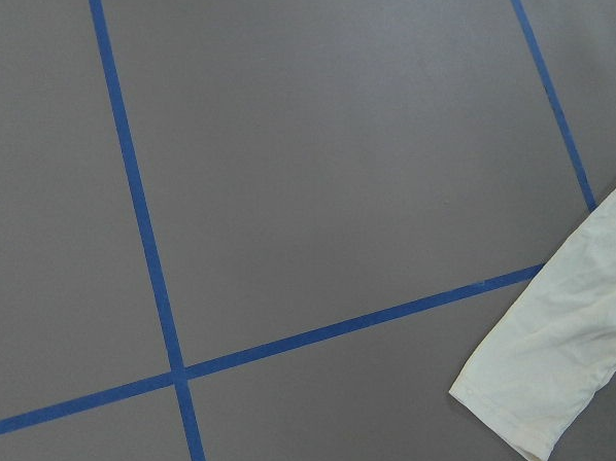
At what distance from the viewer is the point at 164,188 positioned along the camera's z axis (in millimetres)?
389

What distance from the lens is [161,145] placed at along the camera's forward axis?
39.5cm

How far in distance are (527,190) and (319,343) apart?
239 millimetres

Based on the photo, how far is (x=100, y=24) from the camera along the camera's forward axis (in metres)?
0.41

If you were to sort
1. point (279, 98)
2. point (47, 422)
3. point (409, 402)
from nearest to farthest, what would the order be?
point (47, 422) → point (409, 402) → point (279, 98)

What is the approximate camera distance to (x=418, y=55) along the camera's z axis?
0.45 metres

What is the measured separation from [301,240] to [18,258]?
219mm

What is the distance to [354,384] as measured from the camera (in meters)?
0.39

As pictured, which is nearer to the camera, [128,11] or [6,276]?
[6,276]

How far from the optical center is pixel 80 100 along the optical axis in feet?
1.28

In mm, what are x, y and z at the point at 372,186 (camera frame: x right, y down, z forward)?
(56, -38, 420)

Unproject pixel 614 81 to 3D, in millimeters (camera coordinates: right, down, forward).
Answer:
(310, -151, 486)

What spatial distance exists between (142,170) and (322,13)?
0.719 feet

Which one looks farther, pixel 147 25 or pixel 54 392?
pixel 147 25

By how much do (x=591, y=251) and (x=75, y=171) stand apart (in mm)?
453

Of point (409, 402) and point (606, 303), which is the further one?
point (606, 303)

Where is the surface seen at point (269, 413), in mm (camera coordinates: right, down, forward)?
(-30, 142, 372)

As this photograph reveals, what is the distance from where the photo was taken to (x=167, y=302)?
37.4 centimetres

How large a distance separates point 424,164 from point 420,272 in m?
0.10

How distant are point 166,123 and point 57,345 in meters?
0.19

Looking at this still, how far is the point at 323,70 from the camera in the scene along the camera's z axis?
43.3 cm

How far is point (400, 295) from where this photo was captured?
407 millimetres

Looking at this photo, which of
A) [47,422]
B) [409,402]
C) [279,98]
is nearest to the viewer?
[47,422]
